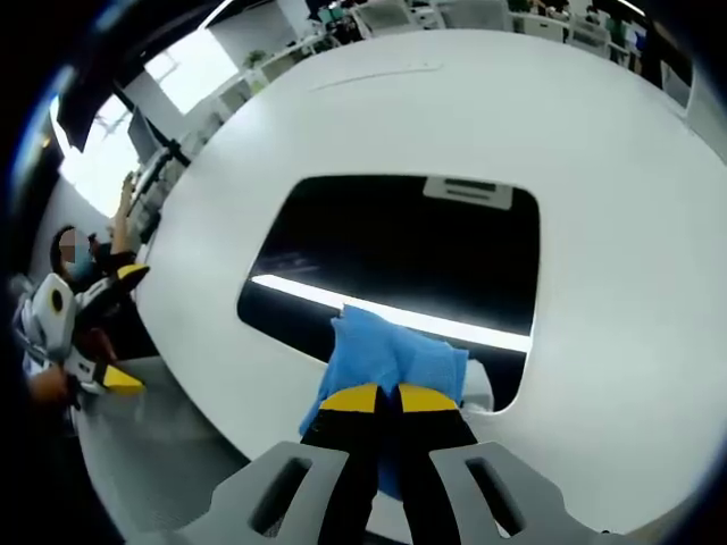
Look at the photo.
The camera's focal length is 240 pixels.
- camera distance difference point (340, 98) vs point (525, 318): 20.7 centimetres.
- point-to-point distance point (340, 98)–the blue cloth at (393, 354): 41.5 centimetres.
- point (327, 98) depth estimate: 34.5 centimetres.
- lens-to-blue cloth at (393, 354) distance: 11.5 centimetres.
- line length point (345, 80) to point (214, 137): 51.4 centimetres.
